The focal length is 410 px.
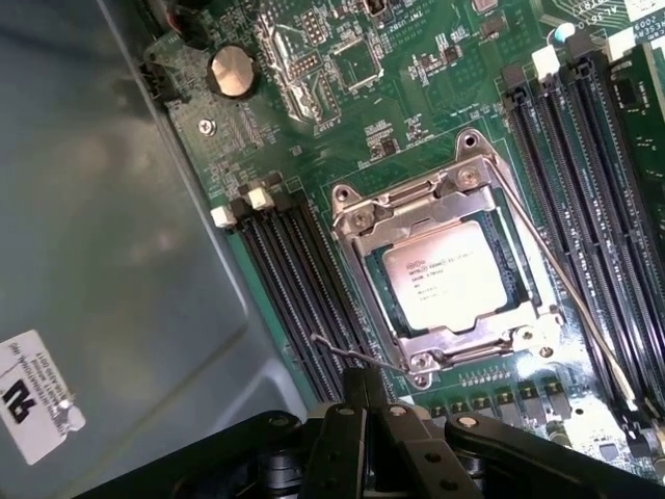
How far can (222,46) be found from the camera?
0.582ft

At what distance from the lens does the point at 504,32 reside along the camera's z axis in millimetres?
148

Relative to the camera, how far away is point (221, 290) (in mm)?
191

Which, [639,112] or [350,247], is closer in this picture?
[639,112]

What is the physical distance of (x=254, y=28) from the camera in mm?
172

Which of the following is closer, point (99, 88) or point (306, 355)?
point (99, 88)

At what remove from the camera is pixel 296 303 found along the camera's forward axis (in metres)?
0.199

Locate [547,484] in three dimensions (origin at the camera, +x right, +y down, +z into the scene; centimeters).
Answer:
(4.2, 4.5, 7.9)

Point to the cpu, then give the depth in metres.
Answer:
(446, 274), 0.170 metres

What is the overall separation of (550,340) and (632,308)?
0.107 feet

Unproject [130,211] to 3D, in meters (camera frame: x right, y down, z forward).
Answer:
(-0.078, -0.017, 0.158)

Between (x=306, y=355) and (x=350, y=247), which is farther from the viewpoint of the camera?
(x=306, y=355)

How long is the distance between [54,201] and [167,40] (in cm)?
9.8

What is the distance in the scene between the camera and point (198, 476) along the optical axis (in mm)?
80

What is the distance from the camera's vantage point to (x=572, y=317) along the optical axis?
0.550 ft

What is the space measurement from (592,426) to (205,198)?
20.6 centimetres

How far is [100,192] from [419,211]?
0.398 ft

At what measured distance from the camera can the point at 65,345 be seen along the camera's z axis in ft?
0.385
